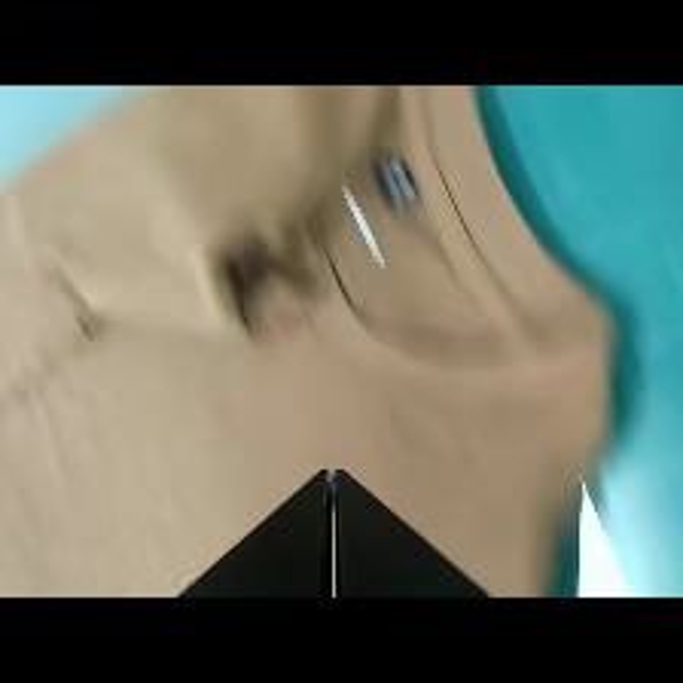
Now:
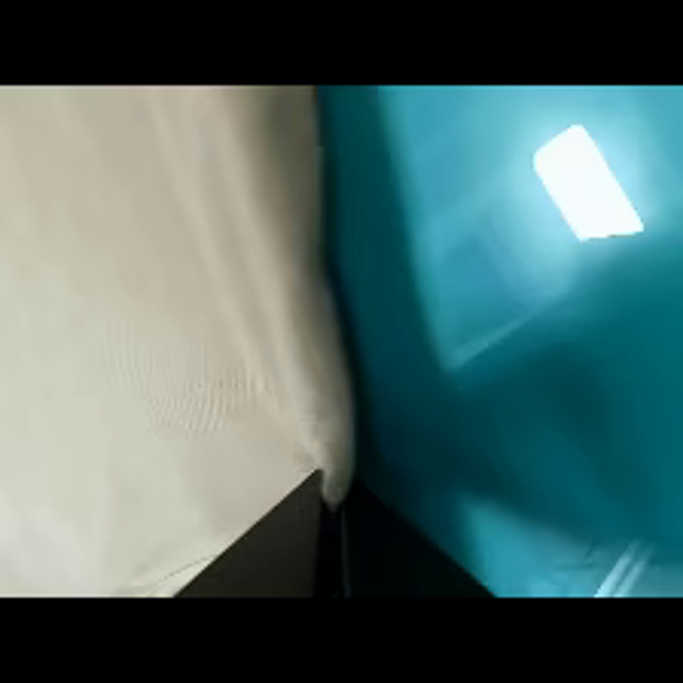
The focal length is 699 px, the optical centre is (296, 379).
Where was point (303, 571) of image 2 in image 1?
on the gripper
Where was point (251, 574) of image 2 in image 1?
on the gripper
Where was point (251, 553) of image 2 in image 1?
on the gripper
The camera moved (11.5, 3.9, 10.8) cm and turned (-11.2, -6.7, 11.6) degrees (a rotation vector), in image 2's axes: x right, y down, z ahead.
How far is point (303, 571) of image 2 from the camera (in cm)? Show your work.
Match in image 1: it moves with the camera, so can't triangulate
Depth by eye: about 11.2 cm
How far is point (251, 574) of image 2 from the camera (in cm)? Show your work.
Match in image 1: it moves with the camera, so can't triangulate
Depth by eye: about 11.0 cm
